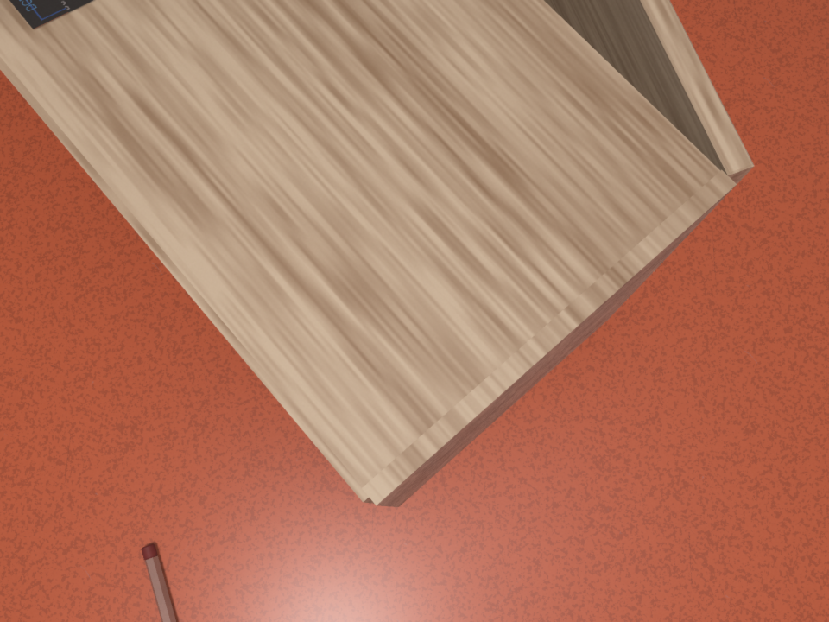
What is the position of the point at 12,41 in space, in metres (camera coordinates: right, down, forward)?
(-0.203, -0.136, 0.422)

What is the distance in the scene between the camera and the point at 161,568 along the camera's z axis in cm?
64.0

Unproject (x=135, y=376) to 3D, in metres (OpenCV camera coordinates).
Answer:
(-0.227, 0.053, 0.681)

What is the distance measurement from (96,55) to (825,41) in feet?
2.046

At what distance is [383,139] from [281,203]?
0.193 feet

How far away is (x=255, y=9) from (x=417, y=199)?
132mm

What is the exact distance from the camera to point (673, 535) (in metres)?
0.646

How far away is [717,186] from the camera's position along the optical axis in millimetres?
398

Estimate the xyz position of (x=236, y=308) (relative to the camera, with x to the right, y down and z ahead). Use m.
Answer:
(-0.083, -0.001, 0.389)

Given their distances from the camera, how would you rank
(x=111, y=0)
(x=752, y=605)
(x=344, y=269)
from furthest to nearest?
(x=752, y=605), (x=111, y=0), (x=344, y=269)

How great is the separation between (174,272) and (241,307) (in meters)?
0.037

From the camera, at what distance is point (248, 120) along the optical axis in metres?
0.410

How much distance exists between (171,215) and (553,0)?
11.55 inches

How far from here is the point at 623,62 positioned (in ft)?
1.544

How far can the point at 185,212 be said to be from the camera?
0.400 metres

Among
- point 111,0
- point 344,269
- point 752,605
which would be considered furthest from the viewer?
point 752,605

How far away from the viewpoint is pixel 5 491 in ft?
2.168

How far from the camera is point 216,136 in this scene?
16.09 inches

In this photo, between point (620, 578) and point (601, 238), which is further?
point (620, 578)

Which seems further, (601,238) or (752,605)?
(752,605)

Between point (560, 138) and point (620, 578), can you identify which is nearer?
point (560, 138)

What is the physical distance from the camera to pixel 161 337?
688 millimetres

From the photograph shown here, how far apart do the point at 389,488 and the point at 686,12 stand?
0.574 metres
